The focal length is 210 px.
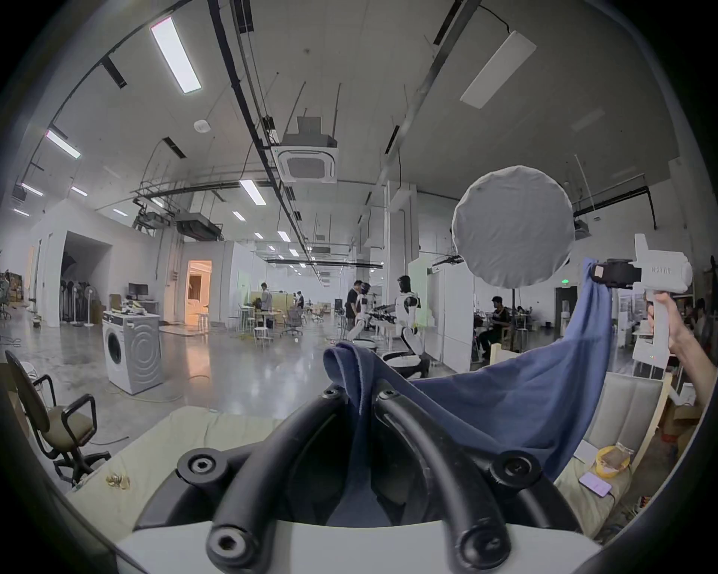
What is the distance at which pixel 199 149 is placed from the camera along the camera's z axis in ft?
13.076

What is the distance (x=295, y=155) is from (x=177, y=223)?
5.177 m

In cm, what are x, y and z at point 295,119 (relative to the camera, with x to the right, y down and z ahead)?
(-147.4, -389.5, 378.0)

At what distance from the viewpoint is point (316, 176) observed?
3.317m

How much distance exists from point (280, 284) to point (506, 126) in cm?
843.4

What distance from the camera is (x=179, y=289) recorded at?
5.584 m

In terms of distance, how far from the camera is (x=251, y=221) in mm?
7421

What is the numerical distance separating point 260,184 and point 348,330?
3.838 meters

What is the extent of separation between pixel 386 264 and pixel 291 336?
366.2 centimetres

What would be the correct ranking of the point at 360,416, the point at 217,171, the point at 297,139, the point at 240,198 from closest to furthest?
1. the point at 360,416
2. the point at 297,139
3. the point at 217,171
4. the point at 240,198

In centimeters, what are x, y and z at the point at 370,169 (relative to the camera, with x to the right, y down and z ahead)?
(32.2, -357.1, 580.3)

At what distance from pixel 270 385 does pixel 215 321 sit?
468.0 cm

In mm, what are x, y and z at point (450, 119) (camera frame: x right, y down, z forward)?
(2053, -3797, 3527)

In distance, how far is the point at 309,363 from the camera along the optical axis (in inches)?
148.36

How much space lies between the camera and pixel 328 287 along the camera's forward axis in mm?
7598

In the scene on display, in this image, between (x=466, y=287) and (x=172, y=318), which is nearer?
(x=466, y=287)

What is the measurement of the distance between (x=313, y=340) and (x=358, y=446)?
6.077 meters

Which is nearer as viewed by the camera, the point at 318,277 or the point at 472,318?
the point at 472,318

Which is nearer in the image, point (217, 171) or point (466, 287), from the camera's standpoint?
point (466, 287)

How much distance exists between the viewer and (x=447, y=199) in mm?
7103

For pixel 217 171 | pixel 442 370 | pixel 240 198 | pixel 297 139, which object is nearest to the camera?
pixel 297 139

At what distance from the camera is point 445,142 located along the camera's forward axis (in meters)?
4.285

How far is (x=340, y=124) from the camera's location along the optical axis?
13.239 feet
